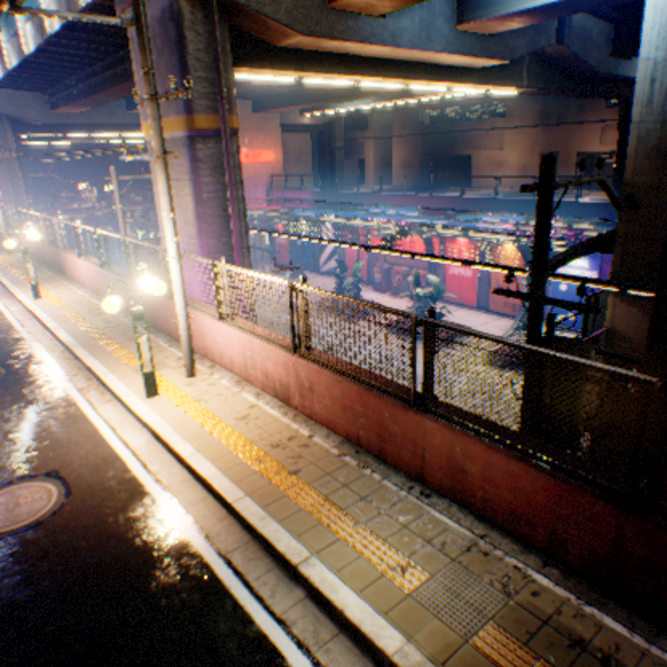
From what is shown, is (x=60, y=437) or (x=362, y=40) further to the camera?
(x=362, y=40)

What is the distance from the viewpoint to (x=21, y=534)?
636 centimetres

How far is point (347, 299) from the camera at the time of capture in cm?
675

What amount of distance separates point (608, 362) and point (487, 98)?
49.2 m

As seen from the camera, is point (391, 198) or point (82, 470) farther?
point (391, 198)

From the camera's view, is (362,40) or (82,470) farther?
(362,40)

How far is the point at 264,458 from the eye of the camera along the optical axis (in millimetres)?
7299

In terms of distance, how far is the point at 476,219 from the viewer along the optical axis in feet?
78.2

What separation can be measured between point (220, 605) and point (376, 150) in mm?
66155

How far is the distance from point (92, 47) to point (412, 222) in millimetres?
21146

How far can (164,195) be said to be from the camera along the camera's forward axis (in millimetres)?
8989

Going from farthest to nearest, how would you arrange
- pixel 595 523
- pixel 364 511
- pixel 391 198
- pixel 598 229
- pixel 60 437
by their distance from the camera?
pixel 391 198 → pixel 598 229 → pixel 60 437 → pixel 364 511 → pixel 595 523

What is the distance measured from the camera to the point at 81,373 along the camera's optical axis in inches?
438

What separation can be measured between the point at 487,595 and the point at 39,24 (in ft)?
92.6

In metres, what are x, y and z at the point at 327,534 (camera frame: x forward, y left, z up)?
(5.81, 0.07, -2.26)

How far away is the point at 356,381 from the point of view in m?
6.98

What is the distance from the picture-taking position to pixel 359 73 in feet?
54.4

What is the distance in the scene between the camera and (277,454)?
742 centimetres

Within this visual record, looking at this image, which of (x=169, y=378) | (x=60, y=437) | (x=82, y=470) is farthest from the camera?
(x=169, y=378)

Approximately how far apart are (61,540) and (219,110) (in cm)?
1063

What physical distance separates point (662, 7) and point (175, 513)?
1550 centimetres

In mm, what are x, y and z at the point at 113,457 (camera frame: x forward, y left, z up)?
(7933, 3376, -1899)

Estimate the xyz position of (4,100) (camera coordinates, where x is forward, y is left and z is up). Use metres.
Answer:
(35.41, 22.71, 16.07)
